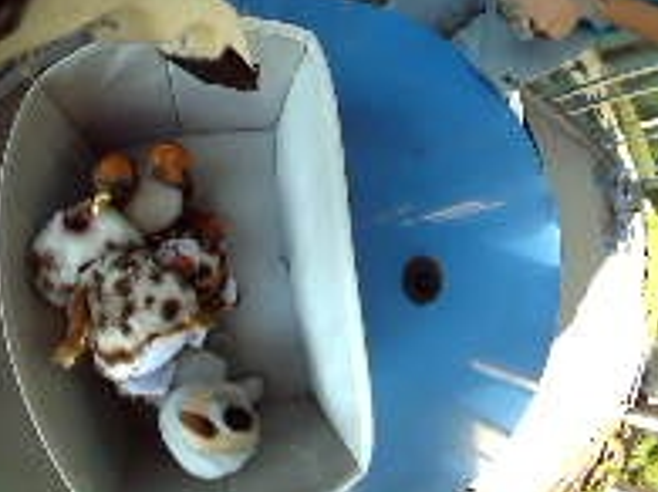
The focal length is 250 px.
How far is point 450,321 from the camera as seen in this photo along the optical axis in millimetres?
367

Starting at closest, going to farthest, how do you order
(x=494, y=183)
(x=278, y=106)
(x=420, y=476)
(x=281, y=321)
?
(x=278, y=106), (x=281, y=321), (x=420, y=476), (x=494, y=183)

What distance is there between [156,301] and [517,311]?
0.592 m

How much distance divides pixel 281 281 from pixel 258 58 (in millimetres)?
212

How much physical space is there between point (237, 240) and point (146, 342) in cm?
15.3

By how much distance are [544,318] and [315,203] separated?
2.137 ft

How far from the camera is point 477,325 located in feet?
1.269

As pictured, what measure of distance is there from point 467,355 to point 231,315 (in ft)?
1.260

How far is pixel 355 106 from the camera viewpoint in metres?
0.346

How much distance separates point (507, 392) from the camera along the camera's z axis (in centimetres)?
41.3

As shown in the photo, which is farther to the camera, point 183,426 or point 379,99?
point 379,99

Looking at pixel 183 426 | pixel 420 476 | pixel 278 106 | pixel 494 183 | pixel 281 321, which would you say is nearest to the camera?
pixel 183 426

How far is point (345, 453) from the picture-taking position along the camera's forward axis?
0.541 ft

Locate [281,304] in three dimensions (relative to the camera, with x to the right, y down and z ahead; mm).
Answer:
(-53, 64, 275)

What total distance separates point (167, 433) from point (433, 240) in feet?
1.289

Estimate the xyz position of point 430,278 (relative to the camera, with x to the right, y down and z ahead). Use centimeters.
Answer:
(15.0, 4.7, 35.6)

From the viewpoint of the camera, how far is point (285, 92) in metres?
0.220

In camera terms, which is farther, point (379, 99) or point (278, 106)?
point (379, 99)

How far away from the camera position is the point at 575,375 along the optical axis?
196.6 cm

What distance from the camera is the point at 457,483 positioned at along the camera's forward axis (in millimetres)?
354

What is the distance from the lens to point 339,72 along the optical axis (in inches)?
13.49

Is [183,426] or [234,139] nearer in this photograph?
[183,426]

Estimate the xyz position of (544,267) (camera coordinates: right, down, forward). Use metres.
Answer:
(0.526, 0.040, 0.482)
